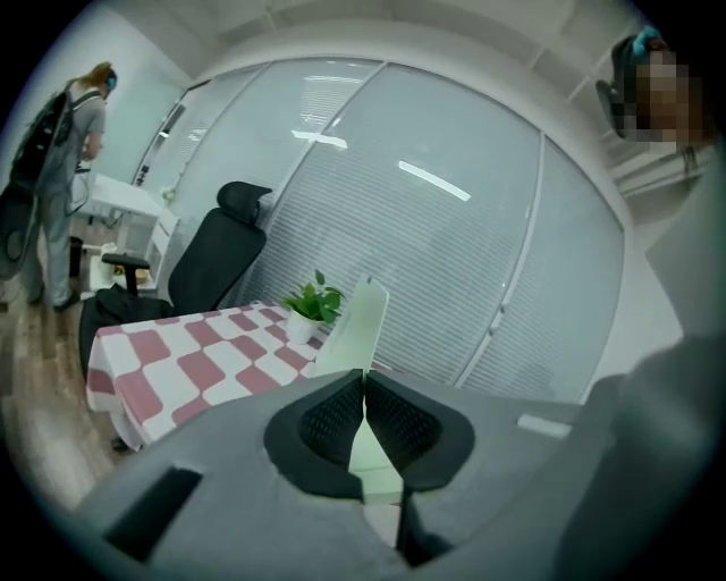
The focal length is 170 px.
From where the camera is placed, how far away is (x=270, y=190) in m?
0.597

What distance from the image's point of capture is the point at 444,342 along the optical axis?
66.0cm

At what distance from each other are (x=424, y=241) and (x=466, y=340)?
1.502 ft

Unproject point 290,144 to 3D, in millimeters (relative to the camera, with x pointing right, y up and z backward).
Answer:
(-374, 732, -680)

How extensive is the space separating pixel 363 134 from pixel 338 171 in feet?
0.789

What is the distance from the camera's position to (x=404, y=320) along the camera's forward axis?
674 millimetres

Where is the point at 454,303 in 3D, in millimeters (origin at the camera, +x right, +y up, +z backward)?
(367, -63, -652)

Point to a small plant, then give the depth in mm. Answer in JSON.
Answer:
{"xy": [314, 300], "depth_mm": 498}

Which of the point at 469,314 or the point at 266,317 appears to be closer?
the point at 266,317

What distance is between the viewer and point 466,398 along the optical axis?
0.203 ft

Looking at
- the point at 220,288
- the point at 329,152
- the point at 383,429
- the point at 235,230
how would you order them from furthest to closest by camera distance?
1. the point at 329,152
2. the point at 235,230
3. the point at 220,288
4. the point at 383,429

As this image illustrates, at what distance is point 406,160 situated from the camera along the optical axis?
2.103ft

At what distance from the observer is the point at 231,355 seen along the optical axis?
0.987 feet

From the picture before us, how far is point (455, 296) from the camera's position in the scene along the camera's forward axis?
0.650 m

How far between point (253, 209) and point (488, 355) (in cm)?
115.4

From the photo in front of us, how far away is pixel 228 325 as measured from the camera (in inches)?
15.08

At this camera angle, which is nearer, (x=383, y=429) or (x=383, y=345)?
(x=383, y=429)

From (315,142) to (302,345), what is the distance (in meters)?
0.909

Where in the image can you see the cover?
(363, 323)
